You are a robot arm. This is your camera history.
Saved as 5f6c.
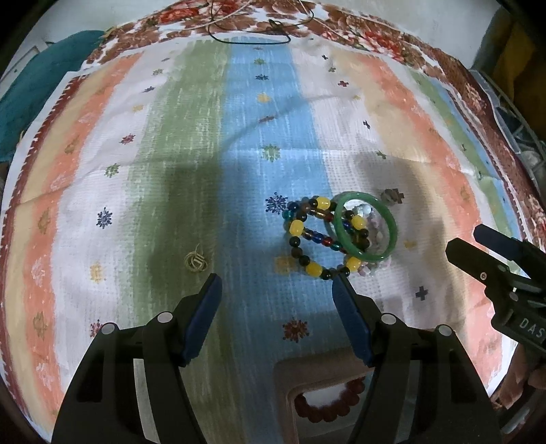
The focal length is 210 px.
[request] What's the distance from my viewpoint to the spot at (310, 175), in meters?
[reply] About 0.215 m from the camera.
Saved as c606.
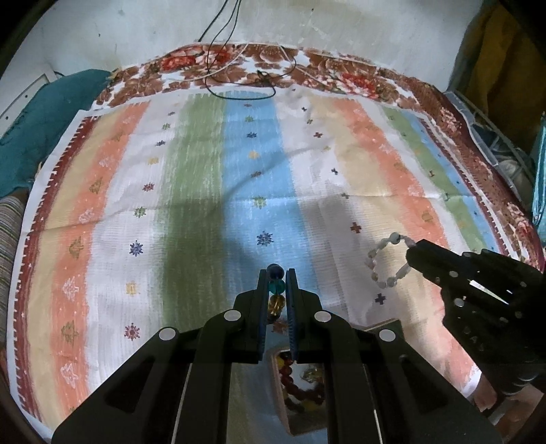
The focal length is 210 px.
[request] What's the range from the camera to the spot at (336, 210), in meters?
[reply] Looks like 0.322 m.
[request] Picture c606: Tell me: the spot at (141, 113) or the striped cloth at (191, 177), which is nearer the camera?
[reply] the striped cloth at (191, 177)
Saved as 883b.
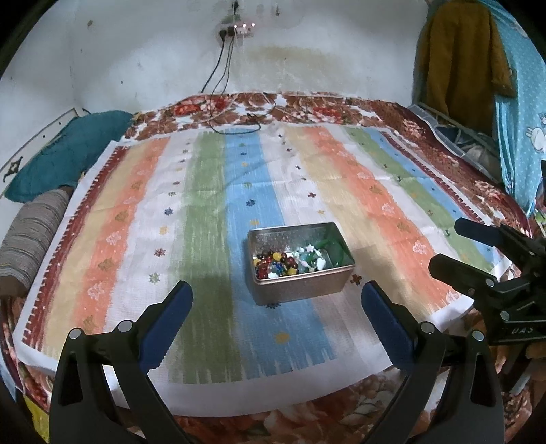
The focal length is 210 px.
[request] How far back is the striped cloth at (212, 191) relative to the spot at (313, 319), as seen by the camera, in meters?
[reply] It's 0.203 m farther away.
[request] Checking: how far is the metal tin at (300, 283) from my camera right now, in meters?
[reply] Estimated at 0.270 m.
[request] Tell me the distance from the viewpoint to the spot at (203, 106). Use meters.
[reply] That's 0.880 m.
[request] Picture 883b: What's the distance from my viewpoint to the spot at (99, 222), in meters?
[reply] Depth: 0.380 m.
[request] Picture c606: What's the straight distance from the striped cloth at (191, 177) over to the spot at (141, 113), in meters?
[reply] They're about 0.313 m apart.
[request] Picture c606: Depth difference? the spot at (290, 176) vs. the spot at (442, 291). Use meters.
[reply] Just about 0.245 m.
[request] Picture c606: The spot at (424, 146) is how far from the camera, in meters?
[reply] Roughly 0.512 m.
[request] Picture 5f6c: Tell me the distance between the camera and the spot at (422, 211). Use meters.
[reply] That's 0.218 m.
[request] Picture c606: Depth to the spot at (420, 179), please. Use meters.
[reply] Roughly 0.415 m from the viewpoint.
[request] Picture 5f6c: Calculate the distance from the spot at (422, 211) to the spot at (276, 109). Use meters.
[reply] roughly 0.230 m
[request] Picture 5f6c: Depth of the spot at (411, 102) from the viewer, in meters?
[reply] About 0.329 m.
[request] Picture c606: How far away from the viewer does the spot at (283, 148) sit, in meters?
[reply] The spot at (283, 148) sits about 0.388 m away.
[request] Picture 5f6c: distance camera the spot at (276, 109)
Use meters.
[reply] Close to 0.249 m.
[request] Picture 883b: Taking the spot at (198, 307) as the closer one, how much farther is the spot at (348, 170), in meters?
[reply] I'd say 0.300 m.
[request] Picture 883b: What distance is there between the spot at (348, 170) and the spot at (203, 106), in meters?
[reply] My estimate is 0.778 m.
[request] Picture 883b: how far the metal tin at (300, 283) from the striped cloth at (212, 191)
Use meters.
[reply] Just about 0.320 m.
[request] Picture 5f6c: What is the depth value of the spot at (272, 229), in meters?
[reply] Estimated at 0.191 m.
